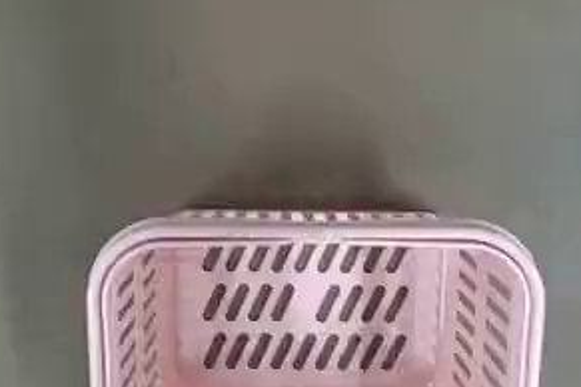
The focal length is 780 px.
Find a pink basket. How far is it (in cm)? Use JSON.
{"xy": [288, 358], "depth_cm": 63.1}
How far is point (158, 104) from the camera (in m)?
0.598
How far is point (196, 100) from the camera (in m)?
0.596
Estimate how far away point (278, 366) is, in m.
0.632
